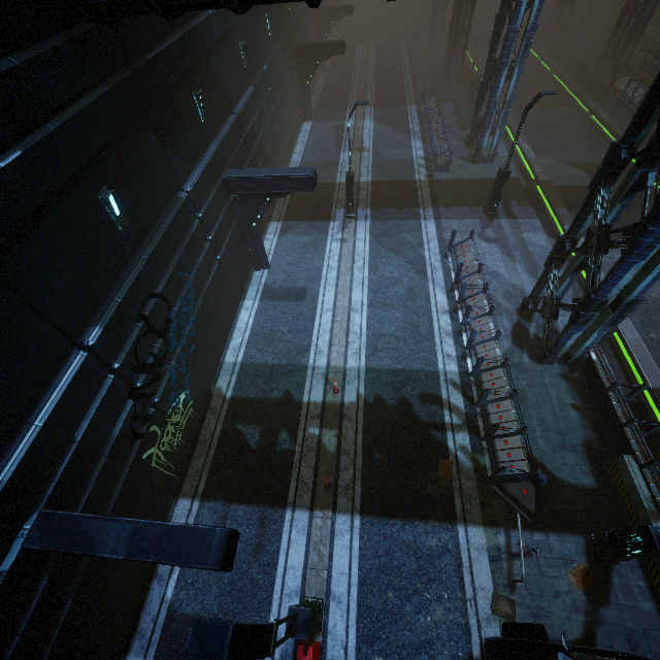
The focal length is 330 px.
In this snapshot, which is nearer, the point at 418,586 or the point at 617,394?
the point at 418,586

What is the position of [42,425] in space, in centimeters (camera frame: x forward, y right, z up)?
(598, -520, -173)

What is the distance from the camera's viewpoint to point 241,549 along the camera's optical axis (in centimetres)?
955

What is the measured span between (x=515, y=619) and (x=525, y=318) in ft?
33.1

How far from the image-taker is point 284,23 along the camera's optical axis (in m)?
21.5

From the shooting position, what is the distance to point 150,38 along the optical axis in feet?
28.0

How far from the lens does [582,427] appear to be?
10.9 meters

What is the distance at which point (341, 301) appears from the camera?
1502cm

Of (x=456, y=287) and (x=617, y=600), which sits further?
(x=456, y=287)

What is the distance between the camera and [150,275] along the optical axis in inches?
345

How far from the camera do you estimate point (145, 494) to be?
9.17m

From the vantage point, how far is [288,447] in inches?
443

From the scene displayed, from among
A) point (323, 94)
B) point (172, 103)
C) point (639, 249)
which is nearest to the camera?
point (639, 249)

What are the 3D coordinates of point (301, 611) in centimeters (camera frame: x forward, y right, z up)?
(670, -58, -571)

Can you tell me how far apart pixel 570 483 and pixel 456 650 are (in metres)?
5.59

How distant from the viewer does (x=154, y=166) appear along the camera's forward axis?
30.0ft

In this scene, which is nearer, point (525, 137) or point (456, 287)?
point (456, 287)

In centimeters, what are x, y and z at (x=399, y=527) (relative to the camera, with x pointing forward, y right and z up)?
(958, 202, -573)

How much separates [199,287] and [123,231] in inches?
136

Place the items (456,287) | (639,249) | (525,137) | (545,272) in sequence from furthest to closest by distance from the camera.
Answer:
(525,137) > (456,287) > (545,272) > (639,249)

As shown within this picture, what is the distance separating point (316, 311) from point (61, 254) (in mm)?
9557

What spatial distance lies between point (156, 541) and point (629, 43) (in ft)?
145

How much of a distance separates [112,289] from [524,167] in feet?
83.1
